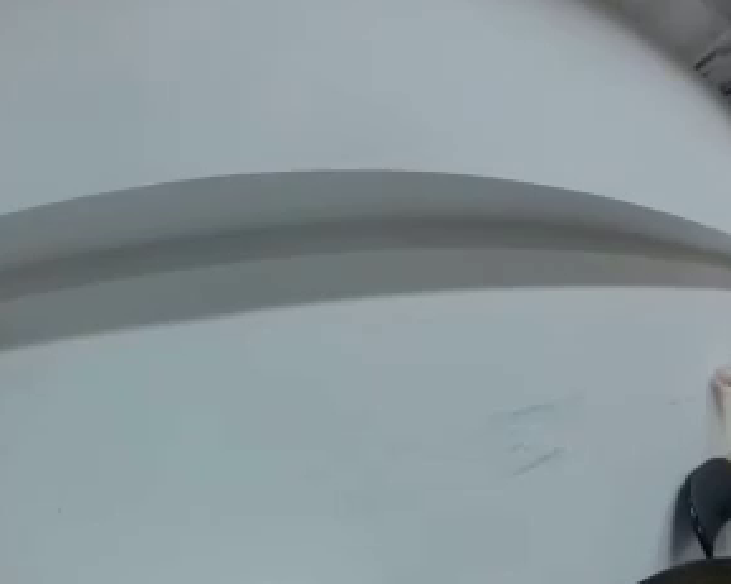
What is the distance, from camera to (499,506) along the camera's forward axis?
698 mm

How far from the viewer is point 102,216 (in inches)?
19.95

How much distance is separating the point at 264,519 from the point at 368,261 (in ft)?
1.692

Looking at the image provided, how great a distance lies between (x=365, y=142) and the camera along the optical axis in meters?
0.683

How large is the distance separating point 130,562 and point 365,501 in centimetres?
40.7

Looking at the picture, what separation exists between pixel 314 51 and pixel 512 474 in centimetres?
91.7

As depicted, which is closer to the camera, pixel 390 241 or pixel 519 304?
pixel 390 241

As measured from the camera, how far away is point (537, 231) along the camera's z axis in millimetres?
1038

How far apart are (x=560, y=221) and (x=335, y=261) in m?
0.639

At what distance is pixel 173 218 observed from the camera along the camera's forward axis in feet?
1.937

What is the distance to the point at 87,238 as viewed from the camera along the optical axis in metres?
0.536

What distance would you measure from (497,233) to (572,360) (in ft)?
1.108

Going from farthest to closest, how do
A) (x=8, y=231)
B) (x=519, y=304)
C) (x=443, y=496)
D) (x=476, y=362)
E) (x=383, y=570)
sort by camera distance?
(x=519, y=304)
(x=476, y=362)
(x=443, y=496)
(x=383, y=570)
(x=8, y=231)

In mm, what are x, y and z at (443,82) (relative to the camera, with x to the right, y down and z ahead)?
(188, -457, 872)

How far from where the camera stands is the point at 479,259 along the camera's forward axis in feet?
2.989

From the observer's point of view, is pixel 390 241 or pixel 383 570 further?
pixel 390 241

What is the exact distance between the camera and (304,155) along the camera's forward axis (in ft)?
2.036

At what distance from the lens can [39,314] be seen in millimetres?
497

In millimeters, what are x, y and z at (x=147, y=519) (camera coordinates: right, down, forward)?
(-315, 341, 442)

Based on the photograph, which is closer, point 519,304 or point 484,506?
point 484,506

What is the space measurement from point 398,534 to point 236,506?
0.957 ft

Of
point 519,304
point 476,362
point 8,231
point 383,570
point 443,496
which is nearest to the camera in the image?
point 8,231

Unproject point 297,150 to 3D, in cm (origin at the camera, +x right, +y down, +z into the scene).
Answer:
(-9.8, -22.8, 62.0)
